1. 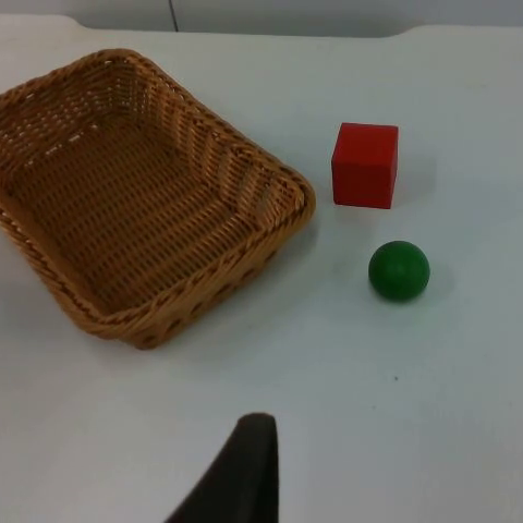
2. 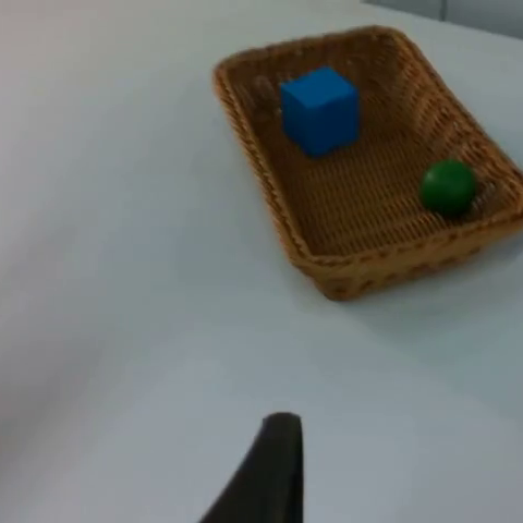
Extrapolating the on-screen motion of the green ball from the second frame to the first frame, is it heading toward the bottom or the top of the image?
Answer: the bottom
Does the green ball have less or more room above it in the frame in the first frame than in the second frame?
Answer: more
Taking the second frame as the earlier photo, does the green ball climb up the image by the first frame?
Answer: no
